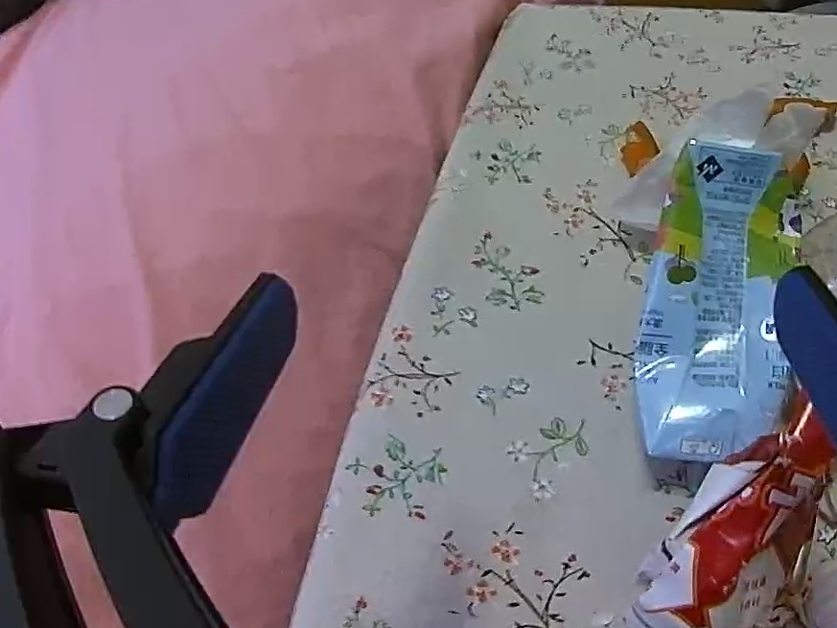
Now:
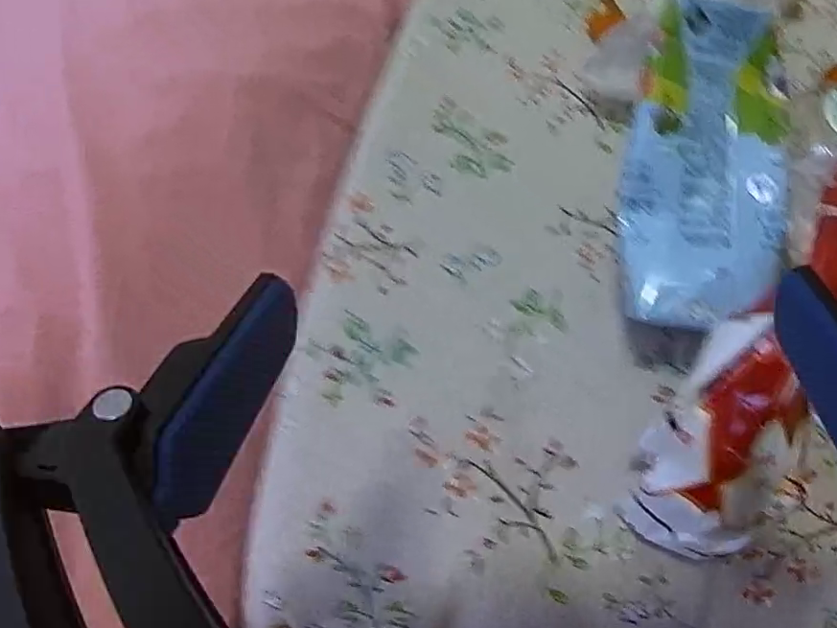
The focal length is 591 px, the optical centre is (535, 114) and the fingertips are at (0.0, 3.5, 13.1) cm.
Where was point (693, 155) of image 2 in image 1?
[706, 301]
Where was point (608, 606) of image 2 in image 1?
out of view
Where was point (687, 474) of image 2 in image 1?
[677, 598]
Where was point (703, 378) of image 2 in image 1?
[694, 516]
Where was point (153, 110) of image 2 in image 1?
[208, 235]
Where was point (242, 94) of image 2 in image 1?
[293, 225]
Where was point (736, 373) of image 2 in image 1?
[721, 514]
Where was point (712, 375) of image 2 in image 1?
[701, 514]
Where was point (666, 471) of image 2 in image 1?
[659, 594]
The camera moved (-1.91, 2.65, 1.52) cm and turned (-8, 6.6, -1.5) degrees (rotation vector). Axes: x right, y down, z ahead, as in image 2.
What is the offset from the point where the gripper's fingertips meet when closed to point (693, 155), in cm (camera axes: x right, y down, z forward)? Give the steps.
Match in image 1: (706, 301)
Lens distortion: too large to triangulate
Depth by eye: about 20.7 cm
Right of the camera: about 5.7 cm
Down from the camera: about 1.5 cm
Offset = (right, down, depth) - fingertips = (5.7, 1.5, 20.7) - (0.0, 3.5, 13.1) = (5.7, -2.0, 7.6) cm
Between the fingers? no
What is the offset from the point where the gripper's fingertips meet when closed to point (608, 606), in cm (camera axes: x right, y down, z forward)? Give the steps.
Match in image 1: out of view, so can't triangulate
Depth by eye: about 14.1 cm
Right of the camera: about 2.4 cm
Down from the camera: about 16.0 cm
Offset = (right, down, depth) - fingertips = (2.4, 16.0, 14.1) - (0.0, 3.5, 13.1) = (2.4, 12.5, 1.0) cm
Between the fingers? no
